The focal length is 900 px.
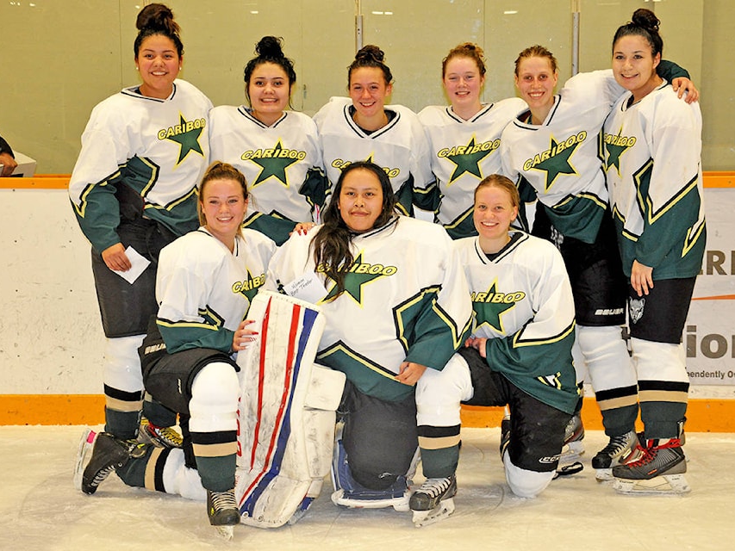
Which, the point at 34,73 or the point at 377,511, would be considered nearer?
the point at 377,511

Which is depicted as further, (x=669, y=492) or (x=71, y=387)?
(x=71, y=387)

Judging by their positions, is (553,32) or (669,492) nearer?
(669,492)

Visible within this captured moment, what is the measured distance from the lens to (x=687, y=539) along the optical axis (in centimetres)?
242

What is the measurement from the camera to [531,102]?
119 inches

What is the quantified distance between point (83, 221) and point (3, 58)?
1806 mm

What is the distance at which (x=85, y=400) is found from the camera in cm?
378

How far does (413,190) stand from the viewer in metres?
3.26

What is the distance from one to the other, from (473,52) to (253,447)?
1.53 meters

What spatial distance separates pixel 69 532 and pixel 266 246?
3.35 feet

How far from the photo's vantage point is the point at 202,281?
263 centimetres

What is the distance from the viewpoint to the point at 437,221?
11.0 feet

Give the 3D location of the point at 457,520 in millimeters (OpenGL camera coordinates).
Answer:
(261, -714, -2612)

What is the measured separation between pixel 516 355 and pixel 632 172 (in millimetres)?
690

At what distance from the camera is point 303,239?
2759mm

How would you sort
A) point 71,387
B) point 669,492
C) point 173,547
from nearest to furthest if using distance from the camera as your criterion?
point 173,547, point 669,492, point 71,387

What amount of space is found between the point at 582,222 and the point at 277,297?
1099 mm

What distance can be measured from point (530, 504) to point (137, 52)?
1967mm

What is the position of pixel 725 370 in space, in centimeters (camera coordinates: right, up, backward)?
(142, -38, -354)

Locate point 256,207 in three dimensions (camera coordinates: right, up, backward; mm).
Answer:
(-388, 236, -3139)

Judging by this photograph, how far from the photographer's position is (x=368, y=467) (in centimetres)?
270

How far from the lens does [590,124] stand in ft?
9.89

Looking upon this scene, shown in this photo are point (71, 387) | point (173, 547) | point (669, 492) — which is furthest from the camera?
point (71, 387)
